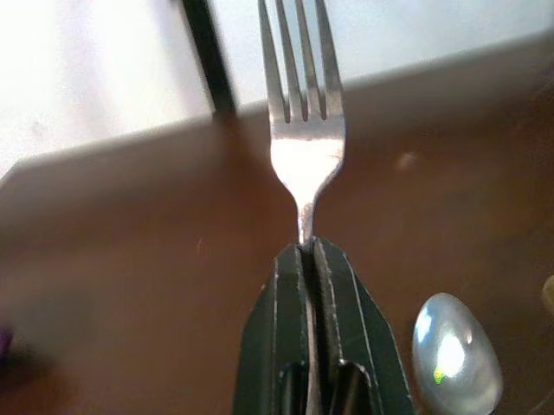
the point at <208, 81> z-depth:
62.9 cm
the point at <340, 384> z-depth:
6.5 cm
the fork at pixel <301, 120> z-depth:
12.3 cm
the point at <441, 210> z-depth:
30.0 cm
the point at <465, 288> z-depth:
23.5 cm
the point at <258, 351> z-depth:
6.9 cm
